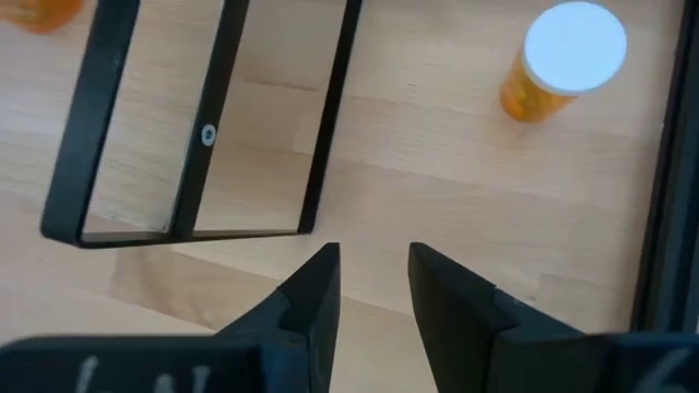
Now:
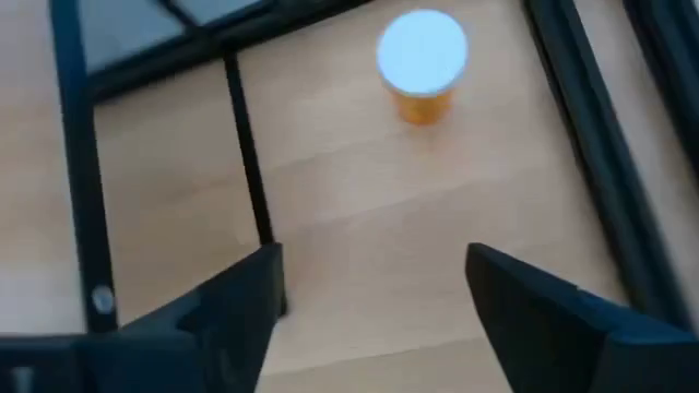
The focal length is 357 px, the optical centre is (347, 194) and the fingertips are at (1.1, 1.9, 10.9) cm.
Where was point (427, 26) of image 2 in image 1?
[595, 25]
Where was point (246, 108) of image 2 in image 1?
[356, 26]
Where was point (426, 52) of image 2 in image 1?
[578, 49]
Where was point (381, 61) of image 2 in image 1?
[528, 38]
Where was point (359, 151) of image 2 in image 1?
[444, 116]
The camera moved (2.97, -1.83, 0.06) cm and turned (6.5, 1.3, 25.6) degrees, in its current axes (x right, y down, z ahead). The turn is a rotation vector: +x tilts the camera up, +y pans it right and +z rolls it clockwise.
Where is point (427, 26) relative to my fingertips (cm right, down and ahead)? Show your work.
In image 1: (595, 25)
Lens distortion: small
Corrected for the turn = (595, 25) rotated by (-6.5, -1.3, -25.6) degrees = (488, -8)
Disparity in x = 488 - 427 = 61 px
Pixels from centre = 488 - 347 = 141 px
Depth = (focal length × move right - pixels from centre × move ahead) / disparity = (357 × 2.97 - 141 × 0.06) / 61 = (1060.29 - 8.46) / 61 = 1051.83 / 61 = 17.2 cm
Right of the camera = (x - centre x) × depth / focal length = (427 - 347) × 17.2 / 357 = 3.9 cm
Down from the camera = (y - centre y) × depth / focal length = (26 - 194) × 17.2 / 357 = -8.1 cm
From the fingertips = (right, down, depth) - fingertips = (3.9, -8.1, 17.2) - (1.1, 1.9, 10.9) = (2.8, -10.0, 6.3) cm
Would closing now pinch that exact spot? no
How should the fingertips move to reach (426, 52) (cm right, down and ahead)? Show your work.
In image 1: (578, 49)
Lens distortion: small
Corrected for the turn = (578, 49) rotated by (-6.5, -1.3, -25.6) degrees = (485, 17)
Disparity in x = 485 - 426 = 59 px
Pixels from centre = 485 - 347 = 138 px
Depth = (focal length × move right - pixels from centre × move ahead) / disparity = (357 × 2.97 - 138 × 0.06) / 59 = (1060.29 - 8.28) / 59 = 1052.01 / 59 = 17.8 cm
Right of the camera = (x - centre x) × depth / focal length = (426 - 347) × 17.8 / 357 = 3.9 cm
Down from the camera = (y - centre y) × depth / focal length = (52 - 194) × 17.8 / 357 = -7.1 cm
From the fingertips = (right, down, depth) - fingertips = (3.9, -7.1, 17.8) - (1.1, 1.9, 10.9) = (2.8, -9.0, 6.9) cm
Would closing now pinch that exact spot? no
